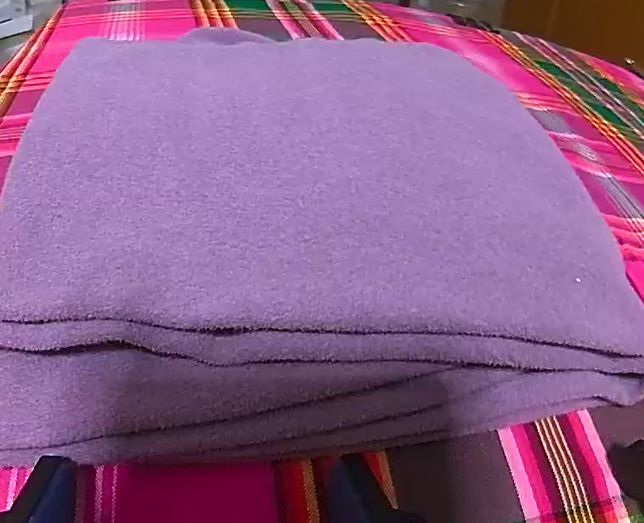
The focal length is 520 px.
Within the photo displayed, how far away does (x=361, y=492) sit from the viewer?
93 millimetres

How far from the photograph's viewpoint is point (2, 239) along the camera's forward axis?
121mm

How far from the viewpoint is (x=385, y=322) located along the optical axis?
119 millimetres

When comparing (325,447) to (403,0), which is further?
(403,0)

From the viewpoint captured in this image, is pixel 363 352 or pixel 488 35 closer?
pixel 363 352

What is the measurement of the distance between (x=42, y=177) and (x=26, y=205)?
1.4 cm

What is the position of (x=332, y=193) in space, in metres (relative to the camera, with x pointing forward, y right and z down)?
(0.152, 0.003, -0.020)

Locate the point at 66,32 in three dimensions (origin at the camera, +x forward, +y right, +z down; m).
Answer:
(0.343, -0.183, -0.183)

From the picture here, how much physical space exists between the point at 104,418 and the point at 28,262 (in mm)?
44

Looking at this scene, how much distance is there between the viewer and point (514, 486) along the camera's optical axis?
0.130 meters

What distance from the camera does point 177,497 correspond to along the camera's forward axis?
0.112 metres

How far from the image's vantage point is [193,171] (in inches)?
5.98

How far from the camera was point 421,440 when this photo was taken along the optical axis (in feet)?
0.438

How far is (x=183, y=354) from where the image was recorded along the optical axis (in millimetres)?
113

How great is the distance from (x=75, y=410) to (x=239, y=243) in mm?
57

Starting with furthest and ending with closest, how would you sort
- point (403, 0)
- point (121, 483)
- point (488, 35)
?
1. point (403, 0)
2. point (488, 35)
3. point (121, 483)

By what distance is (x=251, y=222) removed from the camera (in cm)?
13.7

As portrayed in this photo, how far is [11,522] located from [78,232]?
7.7 centimetres

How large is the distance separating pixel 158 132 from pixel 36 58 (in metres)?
0.209

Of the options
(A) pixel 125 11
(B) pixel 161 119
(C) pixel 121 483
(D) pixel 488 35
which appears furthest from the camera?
(D) pixel 488 35

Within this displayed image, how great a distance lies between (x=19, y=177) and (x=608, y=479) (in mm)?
204

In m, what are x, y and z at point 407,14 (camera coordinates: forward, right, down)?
(0.451, 0.088, -0.229)

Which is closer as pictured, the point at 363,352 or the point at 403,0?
the point at 363,352
